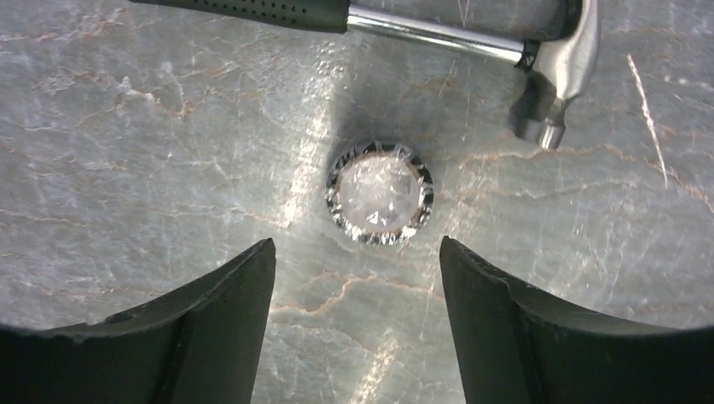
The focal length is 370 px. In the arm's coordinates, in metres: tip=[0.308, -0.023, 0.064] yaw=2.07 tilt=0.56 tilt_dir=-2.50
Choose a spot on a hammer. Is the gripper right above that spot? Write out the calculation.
Hammer: pixel (556, 62)
Spot straight below the gripper: (364, 217)
Gap right in the picture ≈ 0.080 m
Gap up in the picture ≈ 0.072 m
Picture right, in the arm's axes = (cos(yaw), sin(yaw)) = (cos(2.07), sin(2.07)) = (-0.479, 0.878)
Picture up, in the arm's axes = (-sin(yaw), cos(yaw)) = (-0.878, -0.479)
Move = gap right * picture right + gap up * picture up = 0.080 * (-0.479, 0.878) + 0.072 * (-0.878, -0.479) = (-0.102, 0.036) m
Target = tip + move = (0.308, -0.023) + (-0.102, 0.036) = (0.206, 0.013) m
Distance to move = sqrt((-0.102)^2 + 0.036^2) = 0.108 m
Lined up (within 0.02 m)? 0.108 >= 0.02, so no
